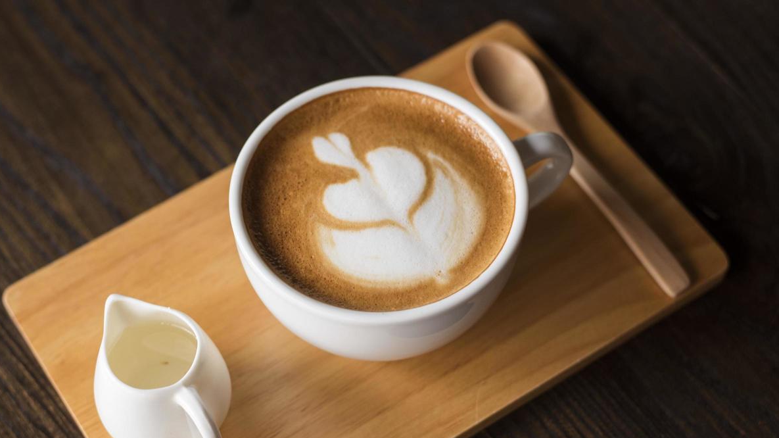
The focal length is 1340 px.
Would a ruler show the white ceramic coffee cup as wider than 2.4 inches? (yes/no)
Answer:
yes
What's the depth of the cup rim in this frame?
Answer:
18.2 inches
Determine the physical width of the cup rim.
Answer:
4.2 inches
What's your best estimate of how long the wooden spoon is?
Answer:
5.3 inches
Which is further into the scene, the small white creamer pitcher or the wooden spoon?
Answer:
the wooden spoon
